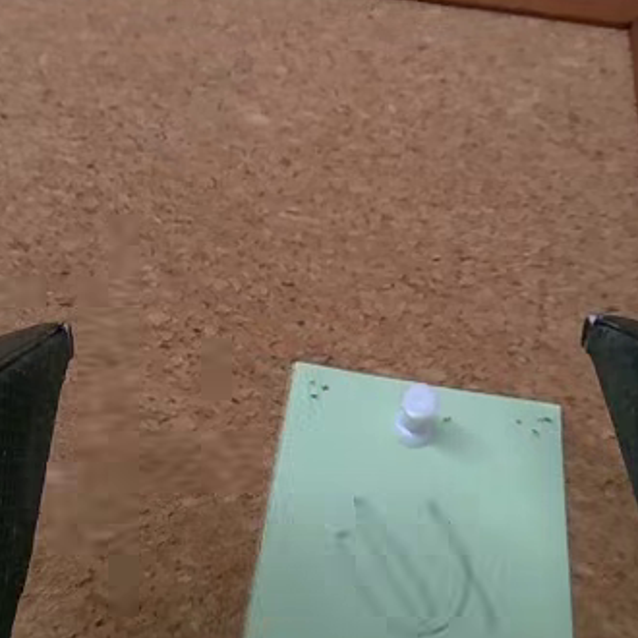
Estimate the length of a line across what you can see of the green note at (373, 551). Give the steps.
Real size ≈ 5.1 cm
Opposite edges: (260, 551), (567, 551)
Apparent size = 567 - 260 = 307 px
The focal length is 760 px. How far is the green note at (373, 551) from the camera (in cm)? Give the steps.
Depth = focal length * real size / apparent size = 760 * 5.1 / 307 = 12.6 cm
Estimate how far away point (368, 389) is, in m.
0.143
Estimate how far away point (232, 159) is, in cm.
18.0
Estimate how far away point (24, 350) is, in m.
0.090
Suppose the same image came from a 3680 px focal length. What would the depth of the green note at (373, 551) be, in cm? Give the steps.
Depth = focal length * real size / apparent size = 3680 * 5.1 / 307 = 61.1 cm
